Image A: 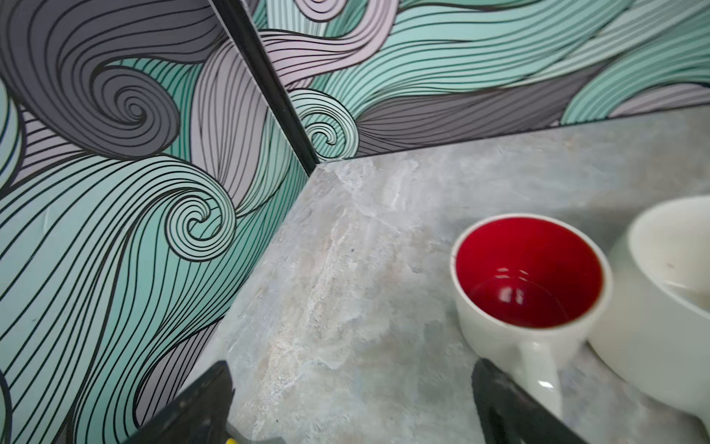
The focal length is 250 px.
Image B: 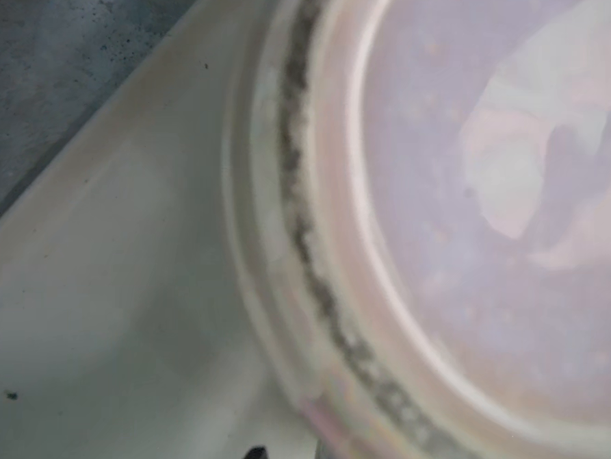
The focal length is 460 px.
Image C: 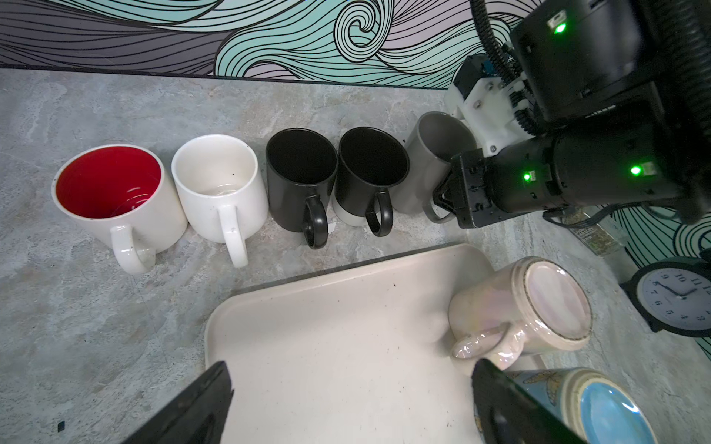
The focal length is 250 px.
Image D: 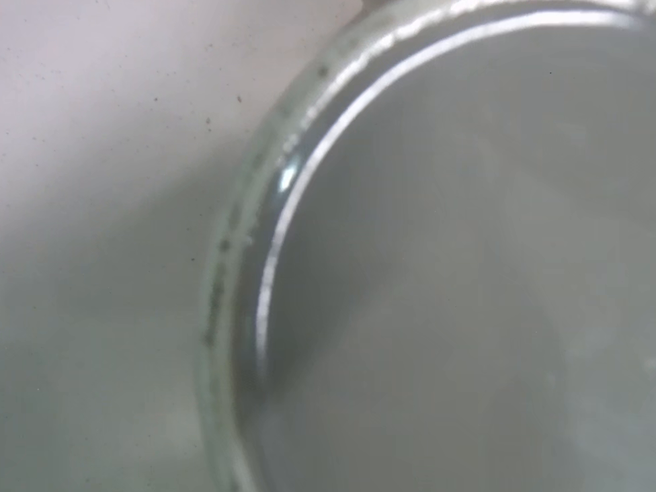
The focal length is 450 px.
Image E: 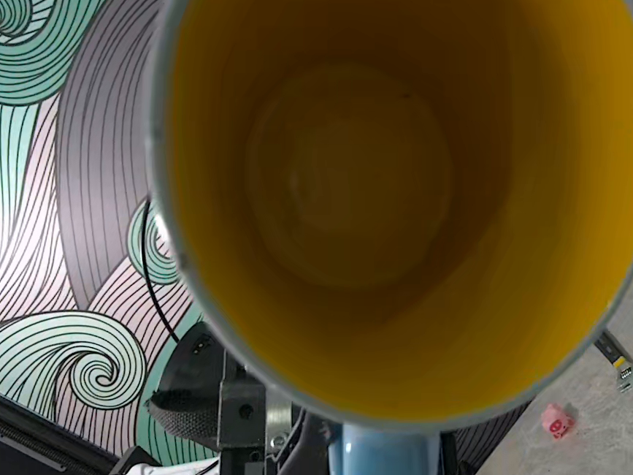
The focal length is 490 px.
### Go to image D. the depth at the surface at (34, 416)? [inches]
6.7

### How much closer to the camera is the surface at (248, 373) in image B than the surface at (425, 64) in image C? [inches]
16.8

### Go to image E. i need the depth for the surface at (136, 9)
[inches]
27.3

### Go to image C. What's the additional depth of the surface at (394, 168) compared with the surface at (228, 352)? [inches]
2.8

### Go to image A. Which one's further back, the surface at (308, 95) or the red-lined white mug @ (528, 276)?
surface at (308, 95)

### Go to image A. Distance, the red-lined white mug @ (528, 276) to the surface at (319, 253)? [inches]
9.6

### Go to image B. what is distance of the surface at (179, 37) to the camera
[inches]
6.2

